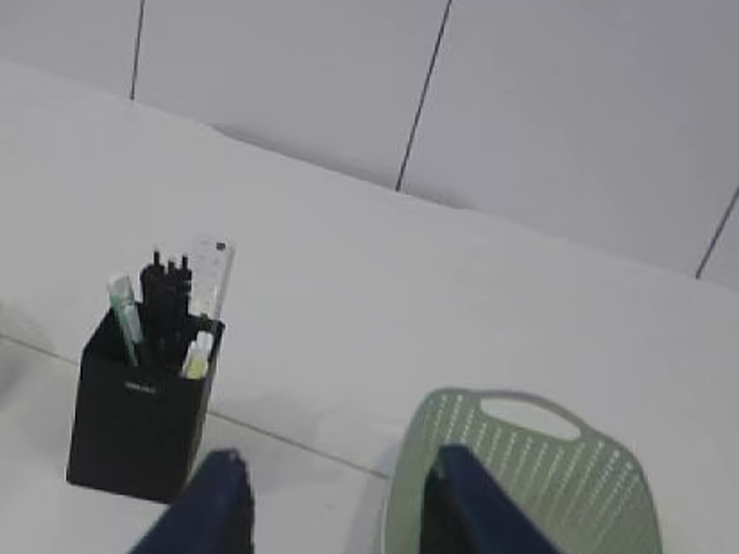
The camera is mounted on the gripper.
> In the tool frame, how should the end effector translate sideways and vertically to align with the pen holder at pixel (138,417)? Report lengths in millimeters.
left 113 mm; down 222 mm
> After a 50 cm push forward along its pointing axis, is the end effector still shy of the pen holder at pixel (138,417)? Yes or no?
no
